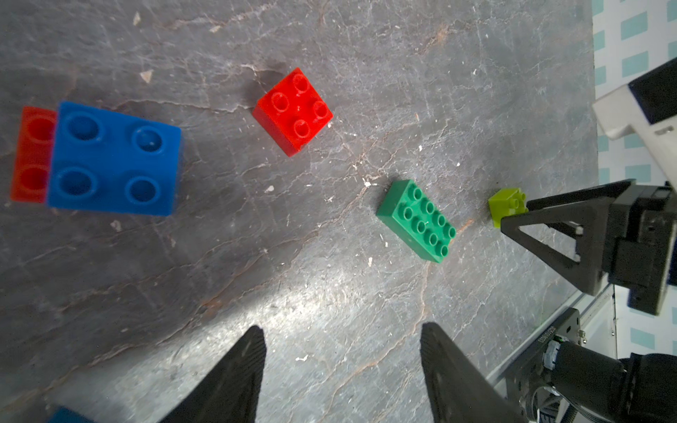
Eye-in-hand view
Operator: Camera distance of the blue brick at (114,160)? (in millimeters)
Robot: approx. 79 millimeters
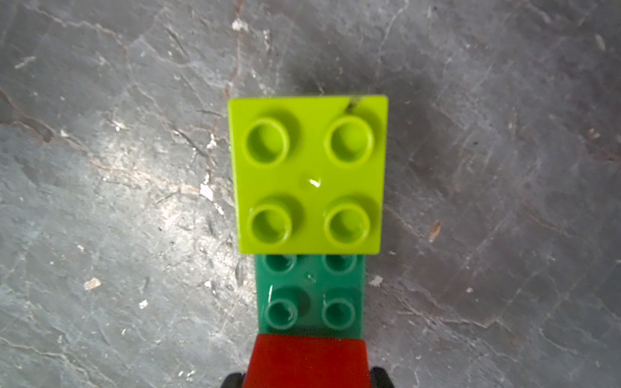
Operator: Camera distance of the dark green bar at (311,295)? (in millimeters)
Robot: approx. 93 millimeters
